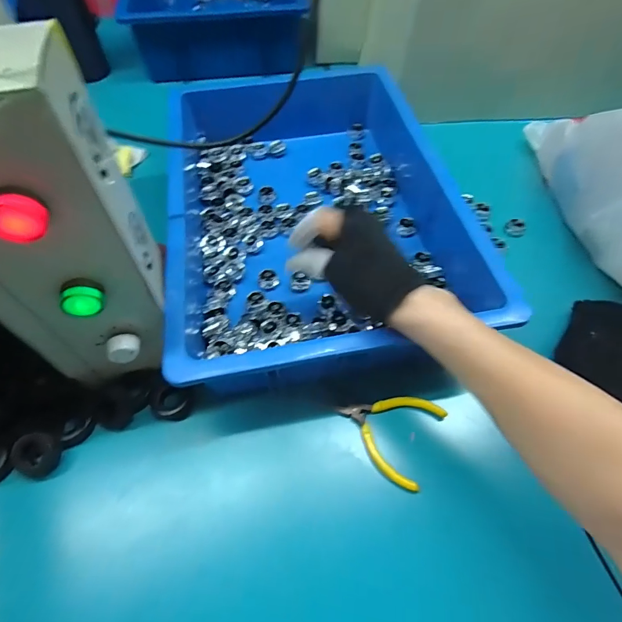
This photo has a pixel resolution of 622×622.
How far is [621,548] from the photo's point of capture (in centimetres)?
23.6

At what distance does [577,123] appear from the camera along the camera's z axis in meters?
0.52

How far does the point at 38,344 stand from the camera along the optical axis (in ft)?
1.05

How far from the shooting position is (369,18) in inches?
27.22

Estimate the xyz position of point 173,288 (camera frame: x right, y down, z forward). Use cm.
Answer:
(-12.4, -2.0, 34.9)

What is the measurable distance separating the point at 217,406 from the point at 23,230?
22.7cm

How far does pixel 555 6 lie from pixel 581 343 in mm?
603

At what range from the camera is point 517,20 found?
0.67 m

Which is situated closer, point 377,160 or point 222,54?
point 377,160

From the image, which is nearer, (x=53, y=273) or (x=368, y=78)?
(x=53, y=273)

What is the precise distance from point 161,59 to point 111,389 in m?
0.61

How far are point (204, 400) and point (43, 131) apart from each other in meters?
0.26

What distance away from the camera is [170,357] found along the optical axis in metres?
0.31

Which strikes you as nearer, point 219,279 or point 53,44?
point 53,44

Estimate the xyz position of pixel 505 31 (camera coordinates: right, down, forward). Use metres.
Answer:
(0.346, -0.497, 0.689)

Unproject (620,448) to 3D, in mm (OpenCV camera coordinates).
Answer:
(181, 80, 227)

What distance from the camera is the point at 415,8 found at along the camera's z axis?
2.272ft

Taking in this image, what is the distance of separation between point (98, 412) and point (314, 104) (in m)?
0.49

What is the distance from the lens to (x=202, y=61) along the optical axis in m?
0.71

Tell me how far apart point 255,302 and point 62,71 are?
0.27 meters

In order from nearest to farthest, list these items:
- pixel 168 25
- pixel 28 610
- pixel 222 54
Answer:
pixel 28 610, pixel 168 25, pixel 222 54

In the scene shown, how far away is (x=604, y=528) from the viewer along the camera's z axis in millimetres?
243

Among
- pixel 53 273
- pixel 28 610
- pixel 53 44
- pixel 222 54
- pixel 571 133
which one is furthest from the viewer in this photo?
pixel 222 54
